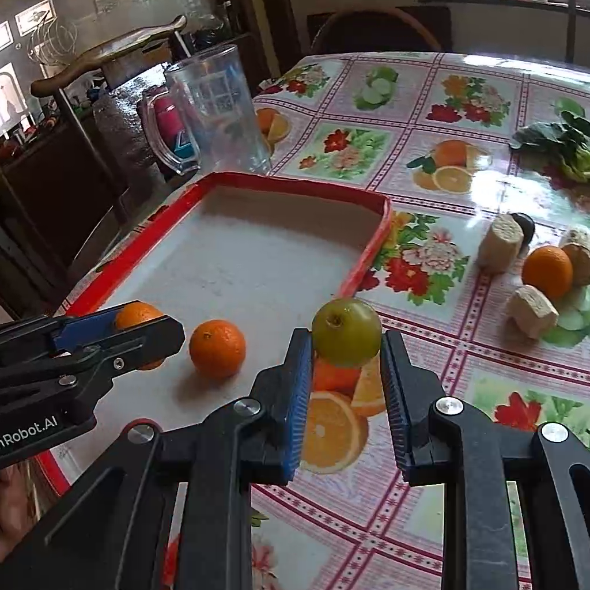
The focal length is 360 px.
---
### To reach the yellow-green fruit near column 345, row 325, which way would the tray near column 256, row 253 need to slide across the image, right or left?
right

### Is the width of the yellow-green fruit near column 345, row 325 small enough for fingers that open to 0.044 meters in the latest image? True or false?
true

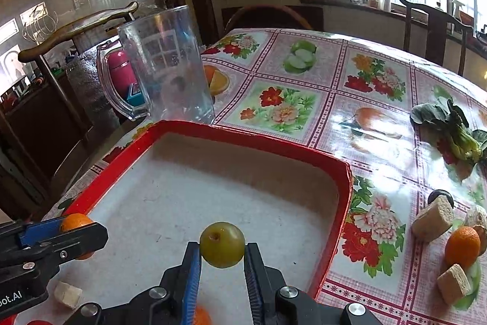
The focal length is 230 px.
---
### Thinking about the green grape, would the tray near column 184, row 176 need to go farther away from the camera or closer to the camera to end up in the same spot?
closer

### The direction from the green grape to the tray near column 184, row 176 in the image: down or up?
up

